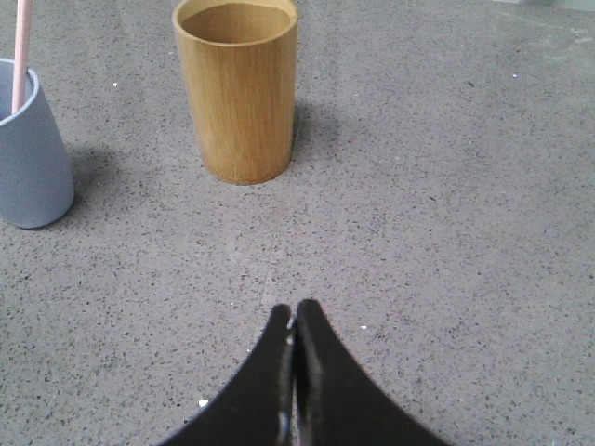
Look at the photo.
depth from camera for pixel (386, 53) 515 mm
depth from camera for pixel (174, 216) 360 mm
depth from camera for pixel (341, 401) 71 mm
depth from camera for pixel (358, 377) 79 mm
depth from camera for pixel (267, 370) 81 mm
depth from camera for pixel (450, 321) 313 mm
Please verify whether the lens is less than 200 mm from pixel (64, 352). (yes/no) no
